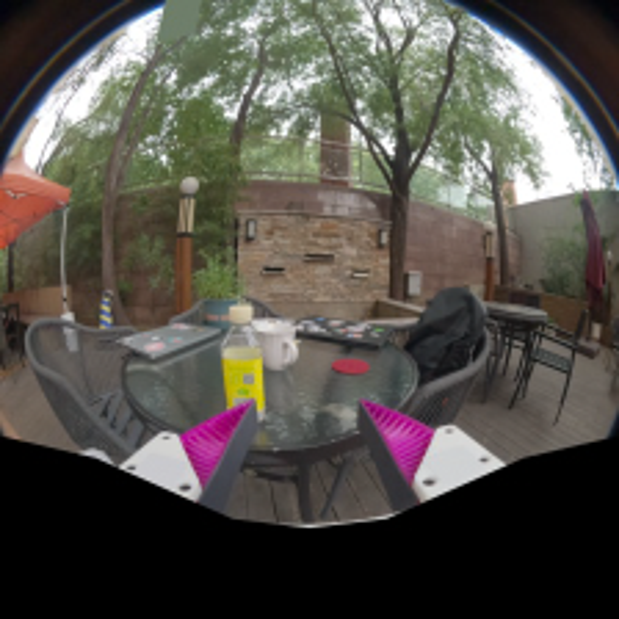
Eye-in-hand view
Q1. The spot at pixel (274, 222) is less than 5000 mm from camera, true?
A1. Yes.

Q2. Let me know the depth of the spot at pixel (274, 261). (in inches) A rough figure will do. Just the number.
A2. 118

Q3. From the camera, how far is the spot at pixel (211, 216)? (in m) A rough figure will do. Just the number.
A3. 2.59

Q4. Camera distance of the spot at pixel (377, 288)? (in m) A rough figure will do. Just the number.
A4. 3.23

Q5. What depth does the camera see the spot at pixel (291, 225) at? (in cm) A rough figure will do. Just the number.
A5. 294

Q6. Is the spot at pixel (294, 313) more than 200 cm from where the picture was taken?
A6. Yes.

